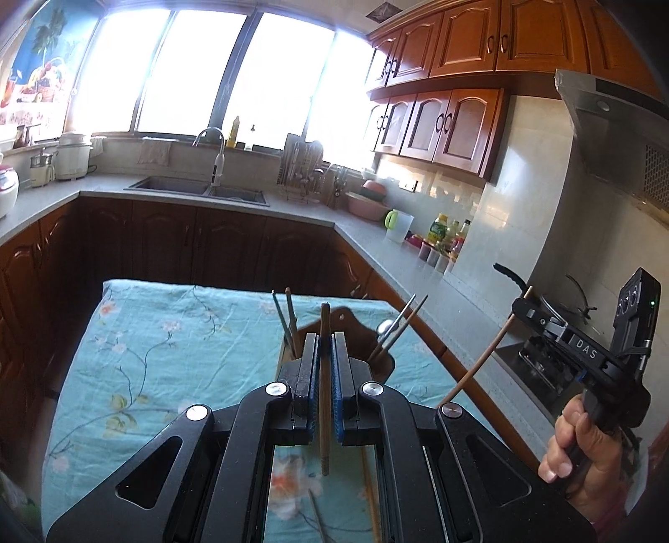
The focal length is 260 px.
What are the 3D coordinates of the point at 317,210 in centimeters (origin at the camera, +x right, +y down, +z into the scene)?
(-2.4, -38.0, 150.3)

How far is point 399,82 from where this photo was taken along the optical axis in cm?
109.3

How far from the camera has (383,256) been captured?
1.042m

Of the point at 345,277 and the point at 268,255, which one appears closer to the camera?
the point at 345,277

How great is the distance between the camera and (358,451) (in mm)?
319

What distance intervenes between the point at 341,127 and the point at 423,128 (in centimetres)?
86.4

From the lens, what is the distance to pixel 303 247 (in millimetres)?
1354

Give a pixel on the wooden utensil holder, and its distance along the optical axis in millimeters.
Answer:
(363, 334), 358 millimeters

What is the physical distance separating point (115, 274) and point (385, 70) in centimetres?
198.5

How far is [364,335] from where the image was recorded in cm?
35.9

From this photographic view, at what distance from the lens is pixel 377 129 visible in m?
1.503

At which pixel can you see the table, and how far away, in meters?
[168, 354], 0.374 meters

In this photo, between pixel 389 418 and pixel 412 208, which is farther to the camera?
pixel 412 208

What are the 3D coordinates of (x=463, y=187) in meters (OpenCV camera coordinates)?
(0.759, -0.468, 1.185)

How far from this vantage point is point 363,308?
706mm

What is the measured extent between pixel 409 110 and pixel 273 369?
145.1 cm

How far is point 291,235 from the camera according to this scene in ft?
4.288

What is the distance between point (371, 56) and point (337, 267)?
162.9 centimetres

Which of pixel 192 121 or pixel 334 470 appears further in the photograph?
pixel 192 121
